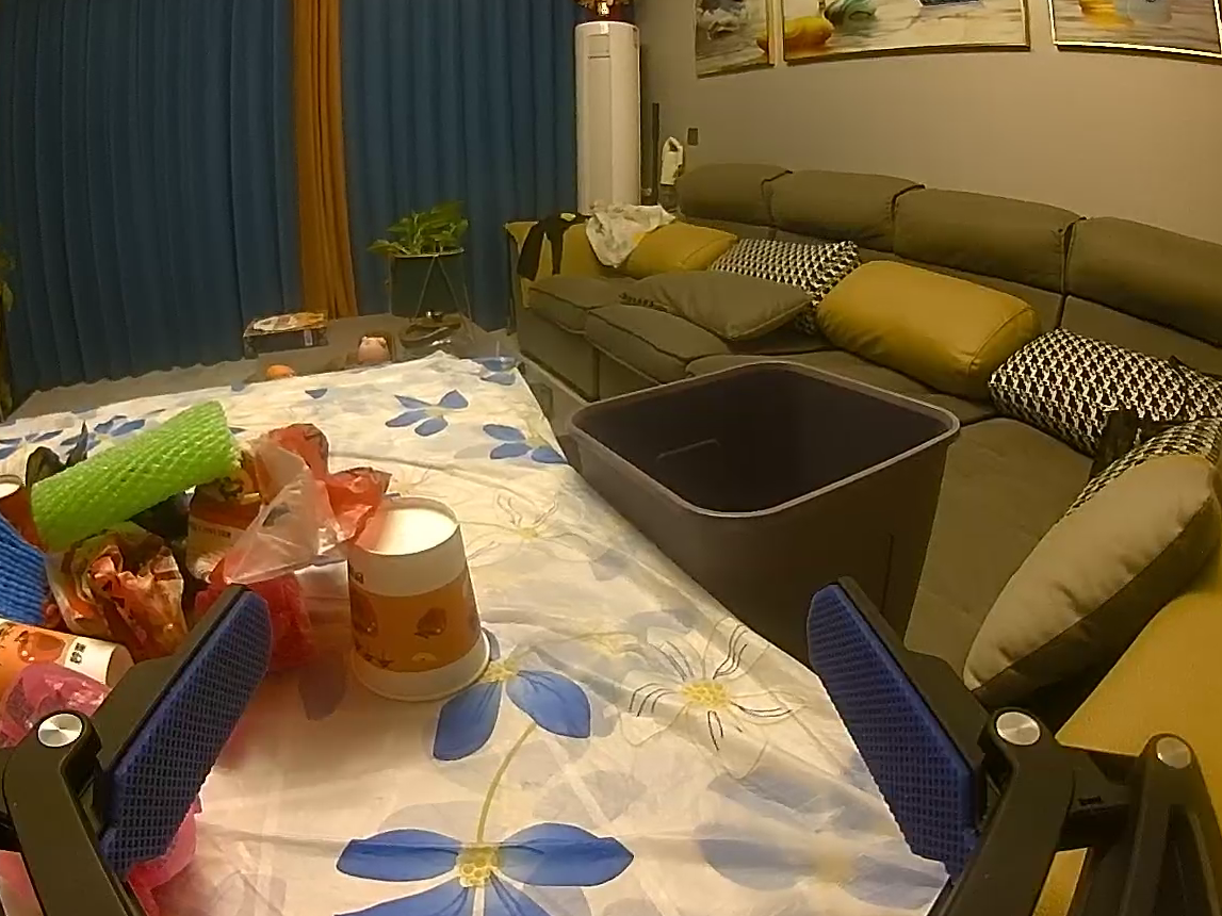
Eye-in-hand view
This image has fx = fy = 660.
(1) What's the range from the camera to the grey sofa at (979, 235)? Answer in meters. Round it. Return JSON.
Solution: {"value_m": 1.53}
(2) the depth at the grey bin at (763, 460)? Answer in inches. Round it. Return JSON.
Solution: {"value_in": 23}
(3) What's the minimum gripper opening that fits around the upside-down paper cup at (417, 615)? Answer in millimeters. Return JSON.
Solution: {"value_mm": 58}
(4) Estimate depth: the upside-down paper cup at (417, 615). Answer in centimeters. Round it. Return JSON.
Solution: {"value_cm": 28}
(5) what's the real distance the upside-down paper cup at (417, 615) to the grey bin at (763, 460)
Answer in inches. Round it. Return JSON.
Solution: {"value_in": 16}
